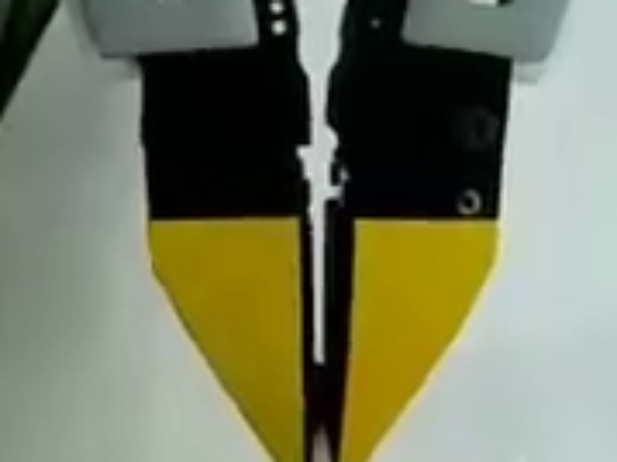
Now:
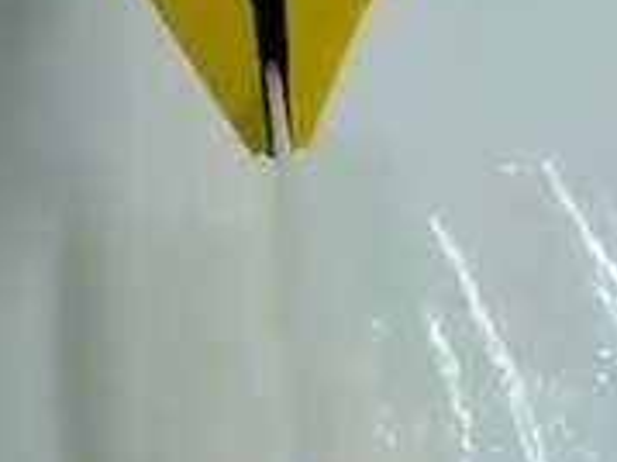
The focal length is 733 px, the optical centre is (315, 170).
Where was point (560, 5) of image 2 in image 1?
out of view
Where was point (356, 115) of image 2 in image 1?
[502, 328]
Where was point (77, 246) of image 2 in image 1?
out of view
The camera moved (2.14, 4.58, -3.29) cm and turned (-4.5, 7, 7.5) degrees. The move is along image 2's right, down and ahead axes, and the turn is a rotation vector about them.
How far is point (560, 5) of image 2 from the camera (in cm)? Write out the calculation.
Match in image 1: out of view, so can't triangulate
Depth by eye ≈ 39.7 cm
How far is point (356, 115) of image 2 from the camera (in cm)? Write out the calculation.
Match in image 1: (502, 328)
Lens distortion: too large to triangulate
Depth by eye ≈ 26.5 cm
